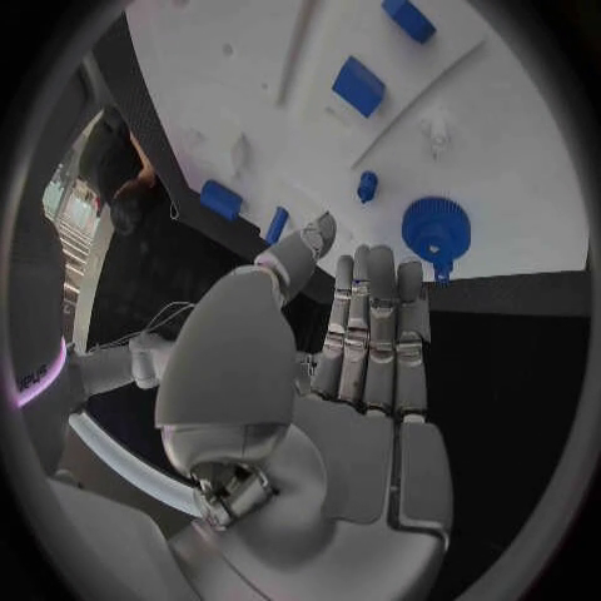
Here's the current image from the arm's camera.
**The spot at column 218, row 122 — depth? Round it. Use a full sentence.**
Along the camera's viewing axis, the spot at column 218, row 122 is 0.11 metres out.

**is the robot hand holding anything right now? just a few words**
nothing, the hand is empty

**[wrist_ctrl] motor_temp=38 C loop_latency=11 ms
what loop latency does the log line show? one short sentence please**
the loop latency is 11 ms.

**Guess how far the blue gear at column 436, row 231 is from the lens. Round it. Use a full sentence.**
The blue gear at column 436, row 231 lies at roughly 0.10 metres from the camera.

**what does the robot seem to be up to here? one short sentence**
it seems to be getting ready to pick up or sort the parts in front of it.

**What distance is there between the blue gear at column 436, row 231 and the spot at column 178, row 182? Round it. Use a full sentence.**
The direct distance between the blue gear at column 436, row 231 and the spot at column 178, row 182 works out to 0.42 metres.

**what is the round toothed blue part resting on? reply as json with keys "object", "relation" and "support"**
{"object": "round toothed blue part", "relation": "on", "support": "white table"}

